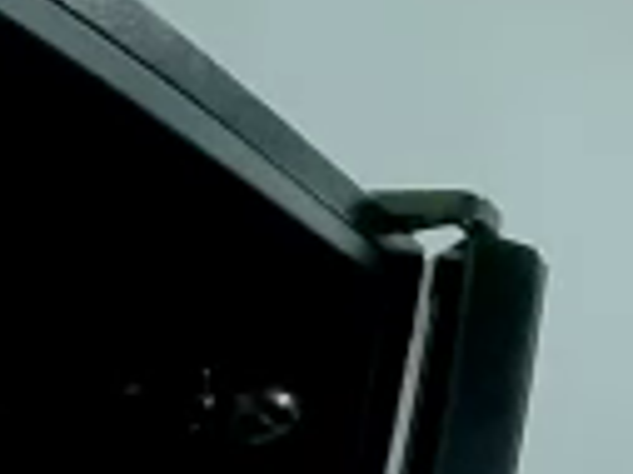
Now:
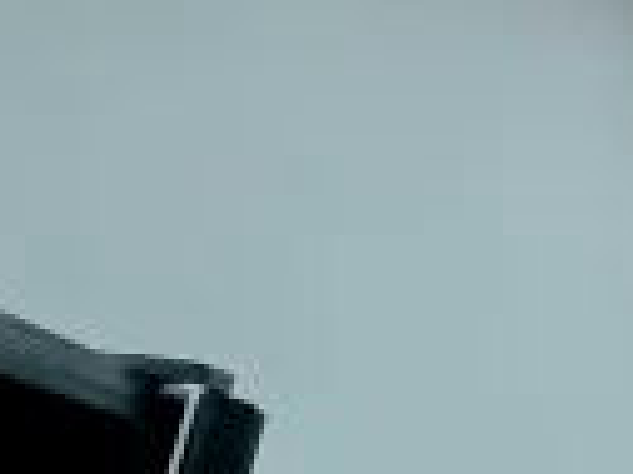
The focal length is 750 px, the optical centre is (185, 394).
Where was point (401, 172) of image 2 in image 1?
[460, 81]
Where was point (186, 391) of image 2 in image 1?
[430, 240]
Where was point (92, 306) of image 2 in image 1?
hidden
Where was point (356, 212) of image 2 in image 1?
[419, 123]
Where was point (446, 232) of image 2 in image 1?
[509, 146]
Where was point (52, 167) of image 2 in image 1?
hidden
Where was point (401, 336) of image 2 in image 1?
hidden
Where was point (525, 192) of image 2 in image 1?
[581, 105]
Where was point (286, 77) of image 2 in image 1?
out of view
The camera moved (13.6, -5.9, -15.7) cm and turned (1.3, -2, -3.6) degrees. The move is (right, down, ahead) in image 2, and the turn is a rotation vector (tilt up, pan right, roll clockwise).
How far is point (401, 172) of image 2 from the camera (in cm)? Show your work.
Match in image 1: (460, 81)
Lens distortion: too large to triangulate
Depth ≈ 131.7 cm
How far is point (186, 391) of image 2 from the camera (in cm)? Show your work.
Match in image 1: (430, 240)
Lens distortion: too large to triangulate
Depth ≈ 49.2 cm
